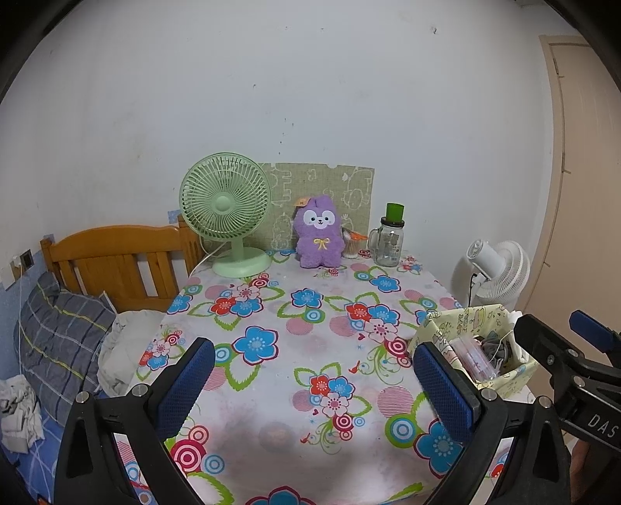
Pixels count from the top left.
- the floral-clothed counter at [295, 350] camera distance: 40 cm
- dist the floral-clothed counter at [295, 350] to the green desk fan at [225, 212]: 33 cm
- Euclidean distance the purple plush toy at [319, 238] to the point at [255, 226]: 19 cm
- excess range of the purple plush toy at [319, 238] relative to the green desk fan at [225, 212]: 17 cm
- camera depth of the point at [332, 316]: 49 cm
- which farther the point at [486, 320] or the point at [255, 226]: the point at [255, 226]
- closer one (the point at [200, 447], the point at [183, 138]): the point at [200, 447]
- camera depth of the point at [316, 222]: 67 cm
